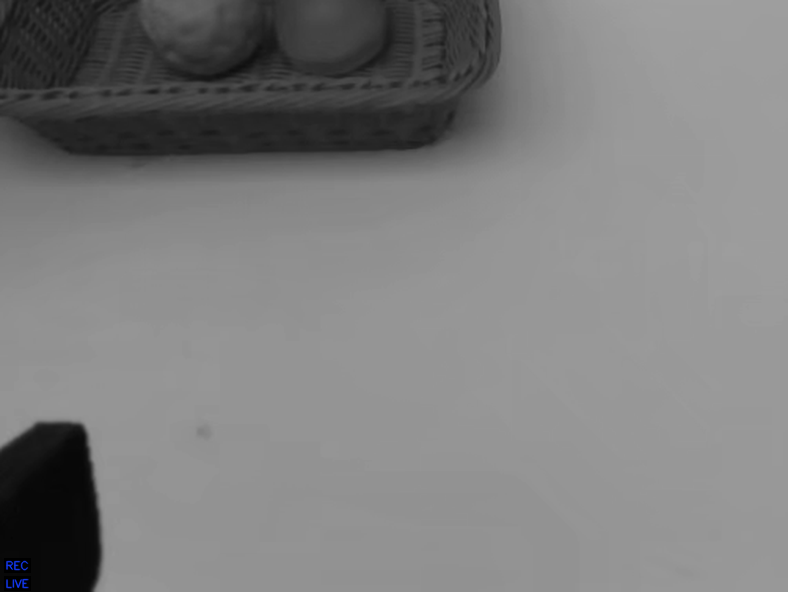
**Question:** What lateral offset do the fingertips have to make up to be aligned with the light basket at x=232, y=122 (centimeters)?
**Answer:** 11 cm left

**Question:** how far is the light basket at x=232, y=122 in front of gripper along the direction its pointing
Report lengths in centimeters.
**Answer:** 41 cm

